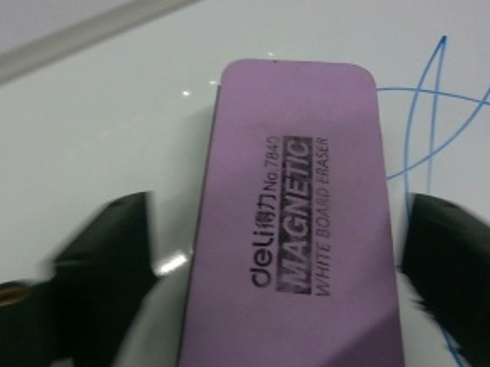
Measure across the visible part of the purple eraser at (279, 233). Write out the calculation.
Real size ~ 4.5 cm
Endpoints: (198, 233), (390, 233)
Size in pixels = 390 - 198 = 192 px
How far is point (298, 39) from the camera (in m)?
0.167
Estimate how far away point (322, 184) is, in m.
0.090
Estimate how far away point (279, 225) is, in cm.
8.6
